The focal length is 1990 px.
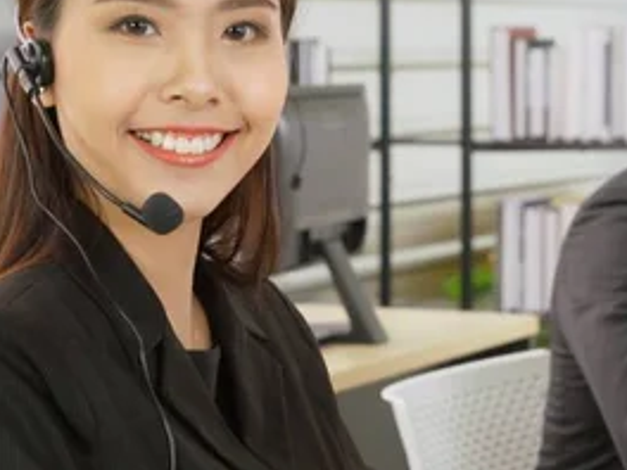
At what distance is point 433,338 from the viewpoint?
13.4 feet

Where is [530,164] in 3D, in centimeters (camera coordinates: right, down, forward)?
(72, -23, 659)

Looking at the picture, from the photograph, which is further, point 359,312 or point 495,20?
point 495,20

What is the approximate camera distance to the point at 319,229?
4.15 metres

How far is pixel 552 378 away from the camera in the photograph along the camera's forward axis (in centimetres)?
272

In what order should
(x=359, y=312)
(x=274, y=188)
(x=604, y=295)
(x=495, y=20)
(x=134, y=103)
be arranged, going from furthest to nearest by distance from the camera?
(x=495, y=20)
(x=359, y=312)
(x=604, y=295)
(x=274, y=188)
(x=134, y=103)

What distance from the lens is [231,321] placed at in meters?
1.71

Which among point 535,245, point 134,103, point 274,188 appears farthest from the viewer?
point 535,245

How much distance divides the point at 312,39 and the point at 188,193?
3.44 meters

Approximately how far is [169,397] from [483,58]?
4749 millimetres

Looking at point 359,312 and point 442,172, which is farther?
point 442,172

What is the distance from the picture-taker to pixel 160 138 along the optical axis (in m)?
1.53

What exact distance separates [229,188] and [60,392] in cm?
23

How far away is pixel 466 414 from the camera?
2837 millimetres

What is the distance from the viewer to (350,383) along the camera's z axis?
12.1 ft

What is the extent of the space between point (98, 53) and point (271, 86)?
0.47 feet

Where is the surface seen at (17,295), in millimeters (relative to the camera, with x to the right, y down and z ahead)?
(-220, 45, 1499)

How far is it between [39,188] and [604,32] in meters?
3.64

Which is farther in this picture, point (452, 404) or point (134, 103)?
point (452, 404)

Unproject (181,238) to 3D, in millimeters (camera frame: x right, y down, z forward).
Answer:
(-107, 3, 1631)

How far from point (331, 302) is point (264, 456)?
3708mm

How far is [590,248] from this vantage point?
2.66 meters

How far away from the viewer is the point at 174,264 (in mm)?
1636
